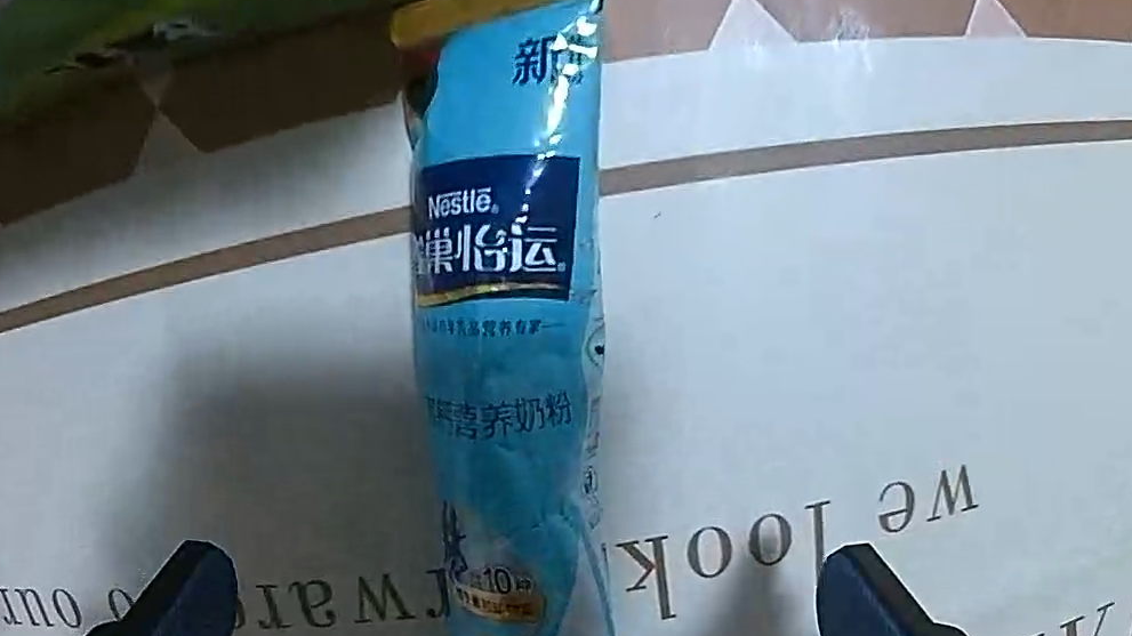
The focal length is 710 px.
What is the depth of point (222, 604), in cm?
10.0
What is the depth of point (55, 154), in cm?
13.1
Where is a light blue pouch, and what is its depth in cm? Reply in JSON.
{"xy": [507, 130], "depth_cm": 10.8}
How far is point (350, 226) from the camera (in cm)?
13.0
